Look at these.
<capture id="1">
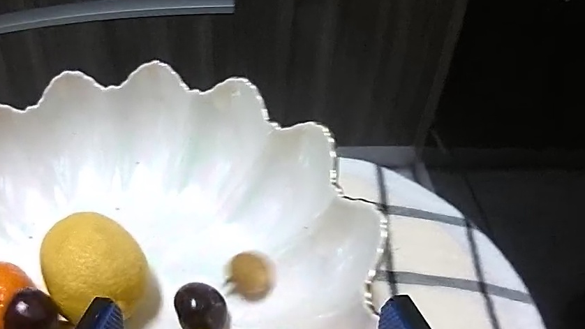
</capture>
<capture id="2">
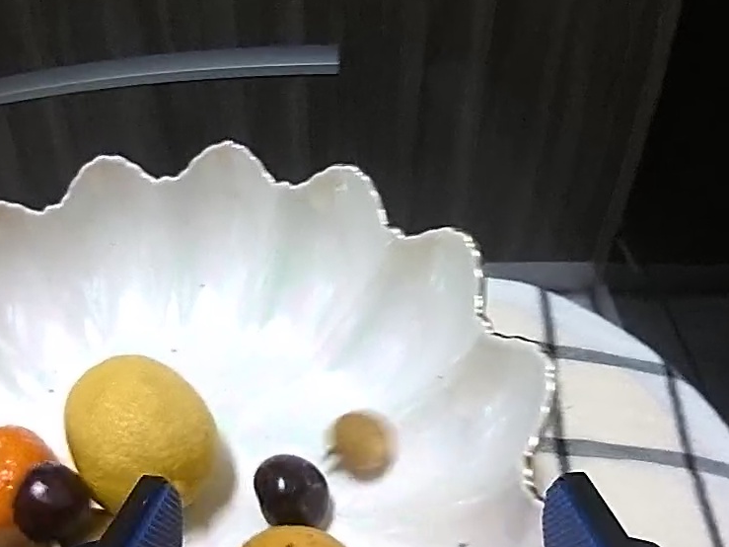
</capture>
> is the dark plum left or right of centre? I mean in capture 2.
Left.
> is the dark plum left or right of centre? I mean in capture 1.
Left.
